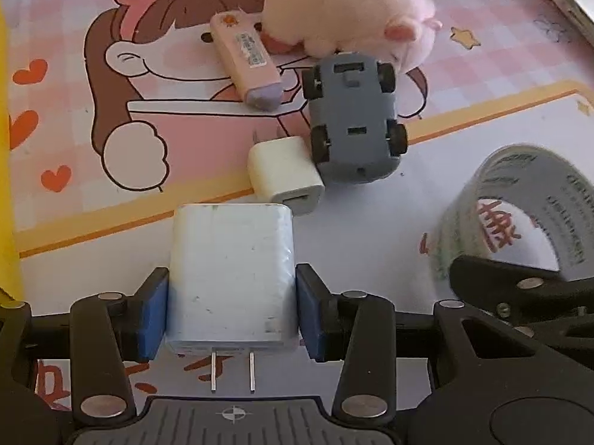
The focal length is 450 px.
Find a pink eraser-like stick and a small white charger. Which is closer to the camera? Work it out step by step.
Pink eraser-like stick: at (244, 58), depth: about 25.0 cm
Small white charger: at (286, 175), depth: about 19.4 cm
Depths: 19.4 < 25.0
Answer: small white charger
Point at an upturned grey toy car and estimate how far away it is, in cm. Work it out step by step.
Position in the image: (354, 121)
Endpoints: (309, 123), (395, 112)
Size in the image = sqrt((395 - 309)^2 + (123 - 112)^2) = 87 px
Actual size: about 4.0 cm
Depth = focal length * actual size / size in the image = 450 * 4.0 / 87 = 20.7 cm
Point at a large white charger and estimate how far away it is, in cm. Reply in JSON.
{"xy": [232, 276], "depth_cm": 13.9}
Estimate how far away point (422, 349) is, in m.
0.09
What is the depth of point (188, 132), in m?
0.24
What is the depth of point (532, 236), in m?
0.20
